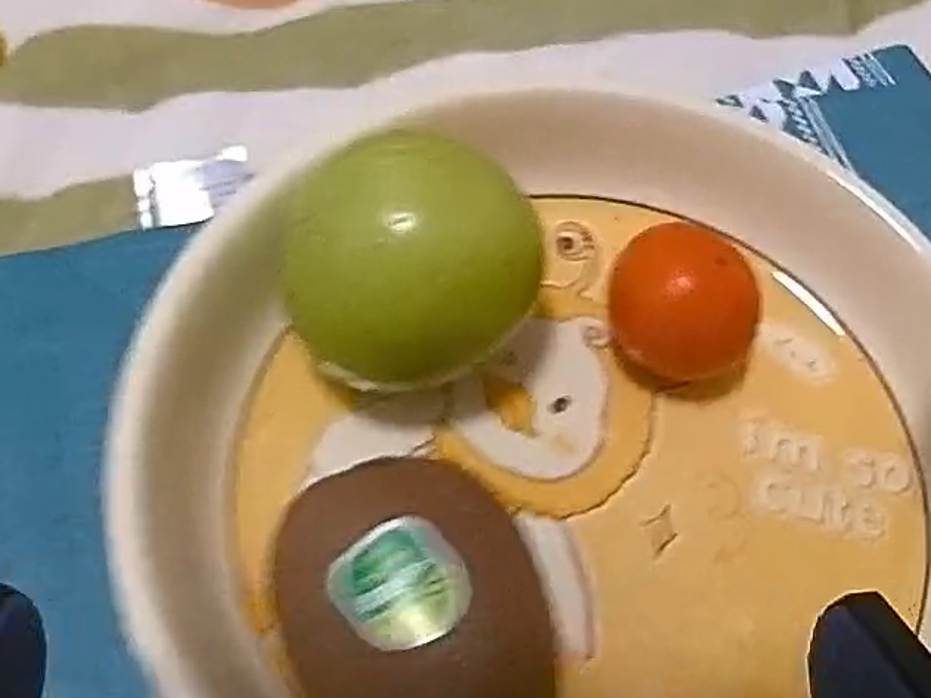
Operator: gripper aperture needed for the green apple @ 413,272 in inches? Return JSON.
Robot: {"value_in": 2.2}
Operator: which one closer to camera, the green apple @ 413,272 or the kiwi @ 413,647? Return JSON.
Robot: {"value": "kiwi"}
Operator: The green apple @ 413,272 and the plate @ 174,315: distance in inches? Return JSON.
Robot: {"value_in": 2.0}
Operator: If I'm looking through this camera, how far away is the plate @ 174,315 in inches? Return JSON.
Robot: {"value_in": 7.2}
